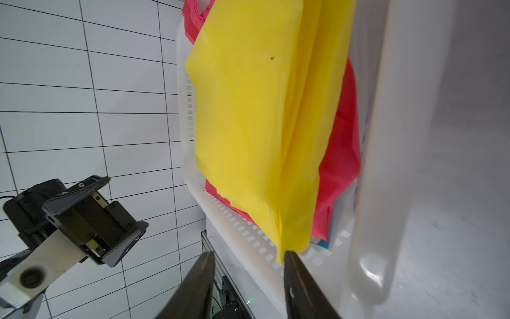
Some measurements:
In the wrist camera image, what side-to-side and up-down translation aligns the tool tip with the raincoat at (248, 110) (cm)?
Left 0 cm, then up 6 cm.

how far till the fingertips are even with the raincoat at (248, 110)
Report lengths in cm.
7 cm.

